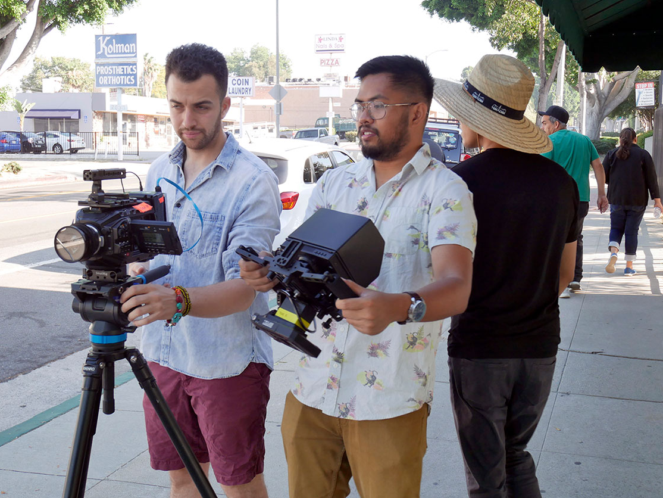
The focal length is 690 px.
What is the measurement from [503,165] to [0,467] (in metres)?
3.01

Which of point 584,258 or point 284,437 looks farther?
point 584,258

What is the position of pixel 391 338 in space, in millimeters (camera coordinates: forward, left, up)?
(2094, -181, -271)

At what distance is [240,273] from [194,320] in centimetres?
43

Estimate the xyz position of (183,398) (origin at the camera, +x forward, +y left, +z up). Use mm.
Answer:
(2497, 534, -538)

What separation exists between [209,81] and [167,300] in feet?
2.73

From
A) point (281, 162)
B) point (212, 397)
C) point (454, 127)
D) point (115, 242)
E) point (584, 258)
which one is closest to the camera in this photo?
point (115, 242)

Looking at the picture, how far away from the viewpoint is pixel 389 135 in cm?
216

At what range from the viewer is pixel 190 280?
2.41 m

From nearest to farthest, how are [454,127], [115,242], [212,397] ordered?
[115,242] < [212,397] < [454,127]

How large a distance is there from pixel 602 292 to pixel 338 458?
6.34 m

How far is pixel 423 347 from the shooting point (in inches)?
83.3

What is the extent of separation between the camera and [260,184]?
2.41m

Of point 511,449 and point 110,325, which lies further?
point 511,449

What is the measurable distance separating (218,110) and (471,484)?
1.64 m

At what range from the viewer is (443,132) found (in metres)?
20.3

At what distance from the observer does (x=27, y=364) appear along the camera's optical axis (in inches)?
218

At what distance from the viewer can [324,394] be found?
2150mm

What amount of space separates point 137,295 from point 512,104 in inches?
59.1

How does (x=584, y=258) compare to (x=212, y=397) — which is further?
(x=584, y=258)

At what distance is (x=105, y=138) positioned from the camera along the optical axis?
4290cm

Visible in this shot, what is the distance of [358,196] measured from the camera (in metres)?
2.24

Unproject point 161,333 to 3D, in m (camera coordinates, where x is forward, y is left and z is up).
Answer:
(2.50, 0.61, -0.31)
